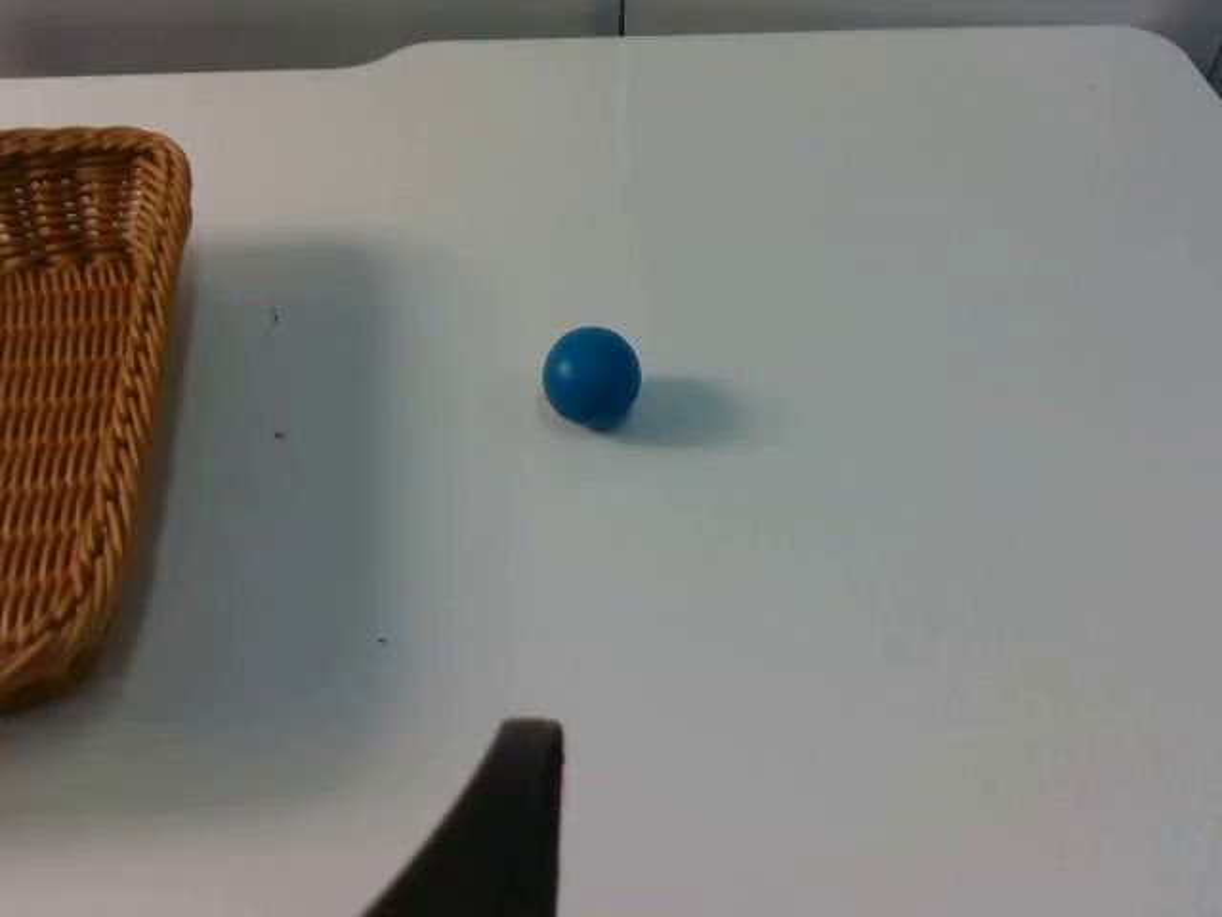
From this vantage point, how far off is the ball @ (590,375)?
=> 467 mm
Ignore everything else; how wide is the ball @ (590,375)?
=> 40 mm
